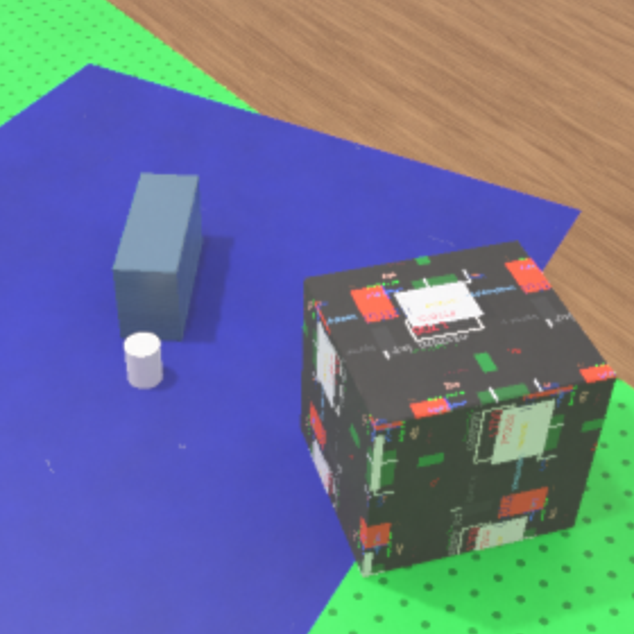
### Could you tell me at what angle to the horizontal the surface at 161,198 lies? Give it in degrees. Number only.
0

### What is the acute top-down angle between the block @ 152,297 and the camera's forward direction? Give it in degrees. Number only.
2

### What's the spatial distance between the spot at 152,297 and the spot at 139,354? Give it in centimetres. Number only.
3.5

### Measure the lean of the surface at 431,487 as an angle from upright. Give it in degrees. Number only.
0

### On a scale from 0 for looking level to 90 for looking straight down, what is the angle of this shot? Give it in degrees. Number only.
40

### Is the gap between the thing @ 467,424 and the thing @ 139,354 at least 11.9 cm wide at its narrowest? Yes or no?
No.

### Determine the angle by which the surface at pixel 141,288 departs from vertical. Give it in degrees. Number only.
0

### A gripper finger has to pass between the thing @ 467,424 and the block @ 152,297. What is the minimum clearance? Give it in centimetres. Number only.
8.6

